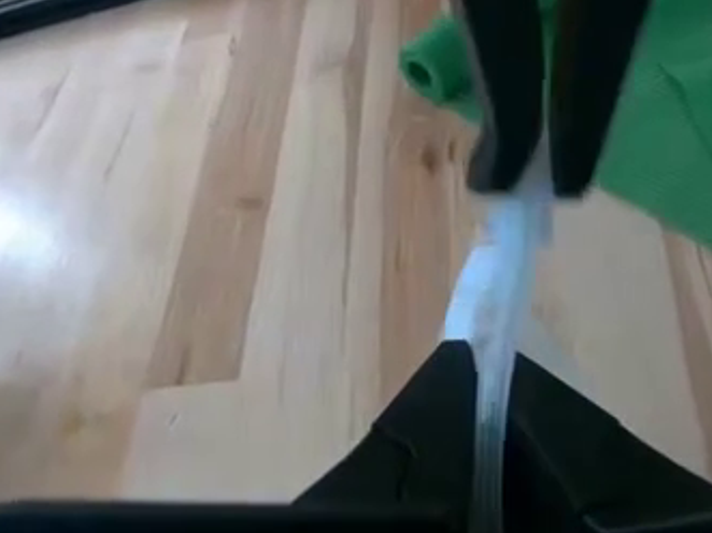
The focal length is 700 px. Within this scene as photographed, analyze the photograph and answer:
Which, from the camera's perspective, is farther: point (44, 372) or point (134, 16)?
point (134, 16)

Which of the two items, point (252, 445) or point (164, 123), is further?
point (164, 123)

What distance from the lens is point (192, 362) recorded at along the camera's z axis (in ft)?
0.98

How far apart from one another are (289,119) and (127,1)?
0.23 m

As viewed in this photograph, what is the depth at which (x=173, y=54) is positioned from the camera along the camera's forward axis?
0.46 m

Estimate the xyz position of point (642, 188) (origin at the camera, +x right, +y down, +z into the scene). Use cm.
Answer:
(11.5, -3.2, 27.2)

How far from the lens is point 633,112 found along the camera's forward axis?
295mm

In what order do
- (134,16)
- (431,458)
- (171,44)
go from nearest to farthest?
(431,458) → (171,44) → (134,16)

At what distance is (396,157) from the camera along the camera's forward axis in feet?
1.09

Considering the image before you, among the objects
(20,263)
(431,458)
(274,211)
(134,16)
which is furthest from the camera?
(134,16)

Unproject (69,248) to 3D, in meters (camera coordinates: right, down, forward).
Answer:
(-0.148, -0.010, 0.372)

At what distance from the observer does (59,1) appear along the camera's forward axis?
53.0cm

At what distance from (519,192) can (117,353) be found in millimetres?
260

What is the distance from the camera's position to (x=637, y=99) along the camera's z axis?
298 mm

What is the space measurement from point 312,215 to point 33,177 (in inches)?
7.86

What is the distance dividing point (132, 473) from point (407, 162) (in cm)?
17.7

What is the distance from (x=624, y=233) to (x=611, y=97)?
191 millimetres

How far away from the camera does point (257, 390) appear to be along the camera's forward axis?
279 mm

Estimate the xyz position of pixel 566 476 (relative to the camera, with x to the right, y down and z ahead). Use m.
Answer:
(0.019, 0.019, 0.063)

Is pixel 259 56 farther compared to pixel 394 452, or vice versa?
pixel 259 56

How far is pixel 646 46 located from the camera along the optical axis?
12.37 inches

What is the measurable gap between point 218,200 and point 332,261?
82 mm

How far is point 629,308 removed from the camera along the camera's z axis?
0.803ft
